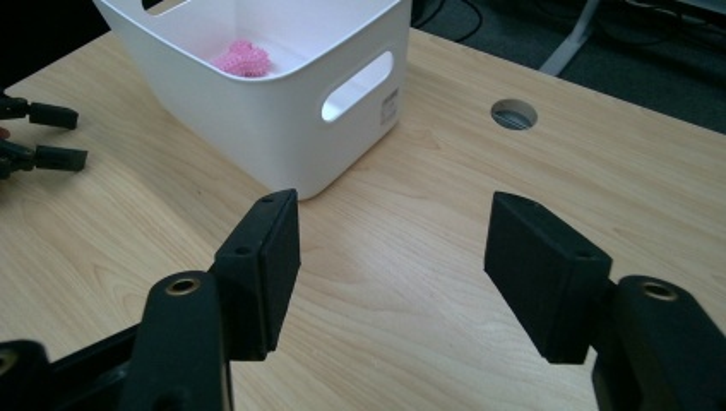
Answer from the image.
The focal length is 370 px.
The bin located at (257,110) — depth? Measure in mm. approx. 244 mm
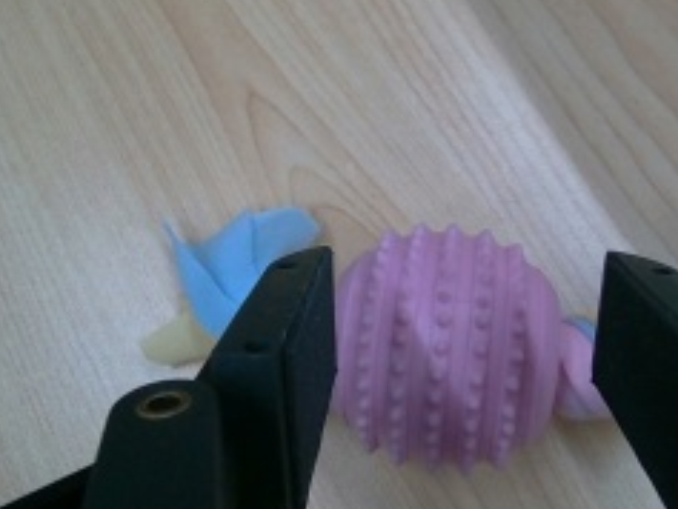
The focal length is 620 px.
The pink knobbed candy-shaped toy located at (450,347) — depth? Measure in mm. approx. 102 mm
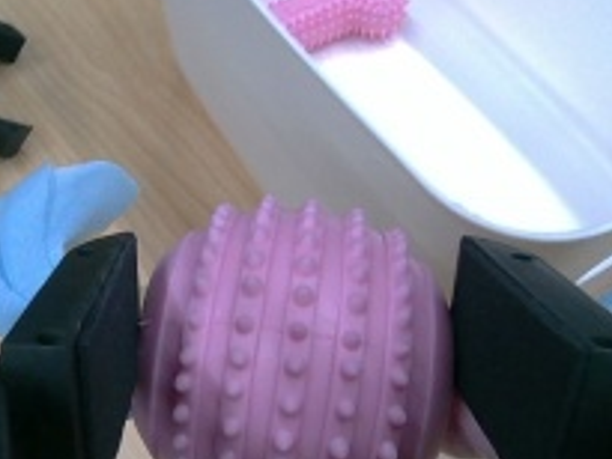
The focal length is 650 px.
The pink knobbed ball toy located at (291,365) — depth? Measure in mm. approx. 90 mm
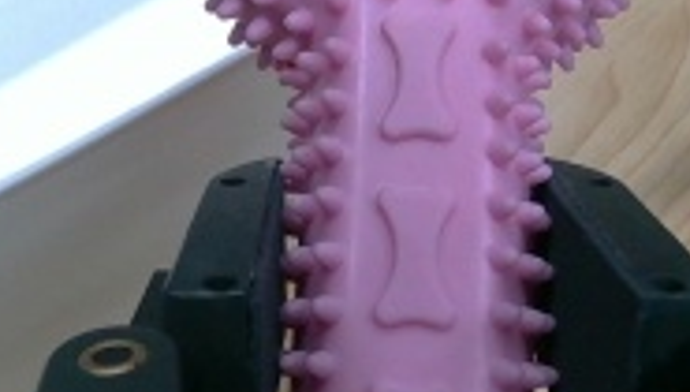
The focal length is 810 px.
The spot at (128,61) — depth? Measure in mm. approx. 319 mm
